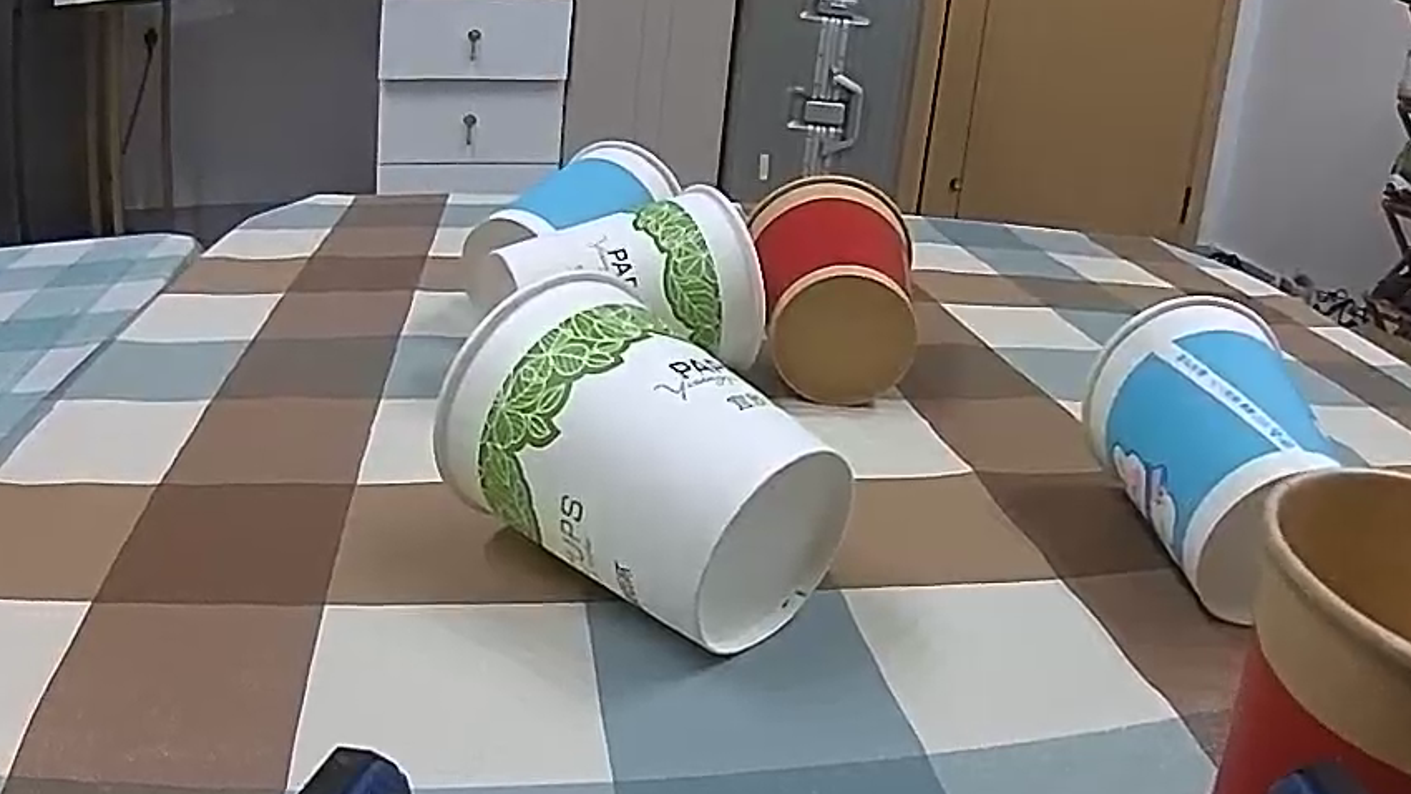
The red-banded kraft paper cup near x=829, y=241 is approximately 0.05 m in width.
The distance from the green-print cup near x=681, y=256 to the red-banded kraft paper cup near x=829, y=241 is 0.06 m.
The estimated depth of the green-print cup near x=681, y=256 from the camera is 0.34 m.
From where the picture was taken, the red-banded kraft paper cup near x=829, y=241 is about 0.38 m away.
